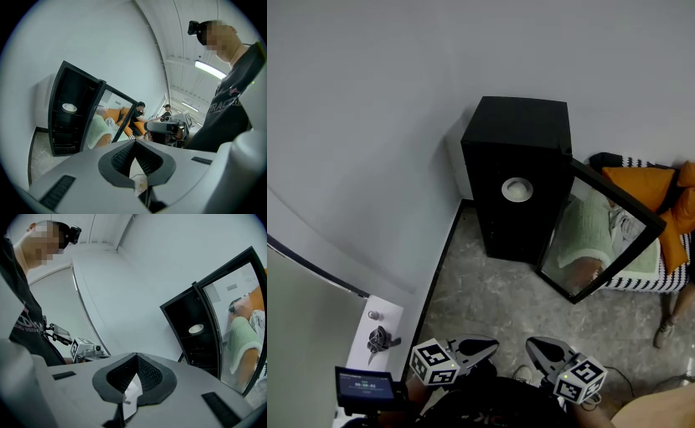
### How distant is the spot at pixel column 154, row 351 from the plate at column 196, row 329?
about 57.5 cm

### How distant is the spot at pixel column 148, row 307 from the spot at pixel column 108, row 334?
about 67.3 cm

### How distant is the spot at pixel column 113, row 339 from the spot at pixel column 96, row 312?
about 36.5 cm

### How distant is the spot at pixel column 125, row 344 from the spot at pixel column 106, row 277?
about 99.9 cm

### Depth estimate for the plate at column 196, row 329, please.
about 48.0 cm

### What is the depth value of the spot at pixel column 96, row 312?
about 74.5 cm

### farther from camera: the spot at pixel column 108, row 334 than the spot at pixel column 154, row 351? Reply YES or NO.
NO

